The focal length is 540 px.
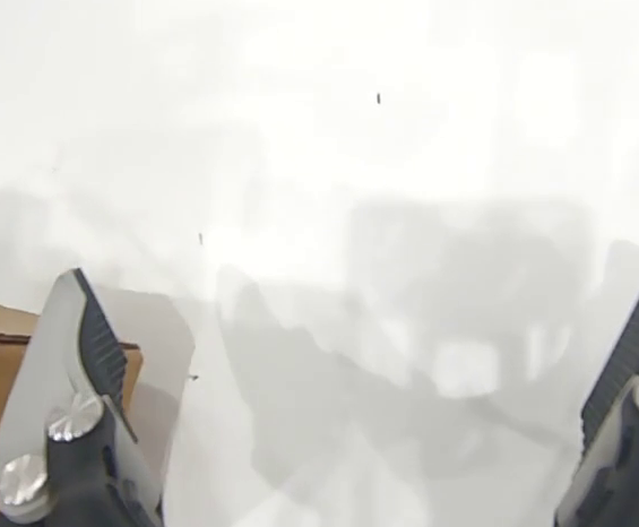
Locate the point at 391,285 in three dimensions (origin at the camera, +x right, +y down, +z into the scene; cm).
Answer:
(2.3, 0.6, 16.4)

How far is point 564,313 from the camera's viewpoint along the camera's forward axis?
14.6cm

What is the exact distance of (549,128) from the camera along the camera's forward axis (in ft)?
0.500

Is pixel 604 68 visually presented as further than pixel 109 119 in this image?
No

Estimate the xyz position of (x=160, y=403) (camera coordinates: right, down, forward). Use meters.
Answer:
(-0.053, 0.047, 0.189)

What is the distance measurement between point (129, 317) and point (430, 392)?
0.109 m

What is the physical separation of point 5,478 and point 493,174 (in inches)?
5.39

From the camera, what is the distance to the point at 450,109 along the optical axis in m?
0.164

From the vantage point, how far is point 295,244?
0.581ft

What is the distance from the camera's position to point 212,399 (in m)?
0.182

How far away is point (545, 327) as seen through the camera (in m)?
0.147

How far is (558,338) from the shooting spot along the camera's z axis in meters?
0.146

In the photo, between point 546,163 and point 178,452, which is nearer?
point 546,163

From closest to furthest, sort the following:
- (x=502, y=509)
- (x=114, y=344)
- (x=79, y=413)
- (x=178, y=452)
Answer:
(x=79, y=413)
(x=114, y=344)
(x=502, y=509)
(x=178, y=452)

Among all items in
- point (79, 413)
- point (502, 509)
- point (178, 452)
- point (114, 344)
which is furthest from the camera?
point (178, 452)

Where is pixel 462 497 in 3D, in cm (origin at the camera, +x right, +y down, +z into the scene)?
(4.0, 6.4, 15.1)

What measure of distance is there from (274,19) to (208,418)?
14.0cm

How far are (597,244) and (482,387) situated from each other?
0.050m

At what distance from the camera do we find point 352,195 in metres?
0.172

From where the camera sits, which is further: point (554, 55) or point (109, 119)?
point (109, 119)

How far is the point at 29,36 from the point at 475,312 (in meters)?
0.222

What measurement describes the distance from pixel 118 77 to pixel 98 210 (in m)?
0.054

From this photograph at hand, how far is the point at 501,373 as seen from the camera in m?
0.150
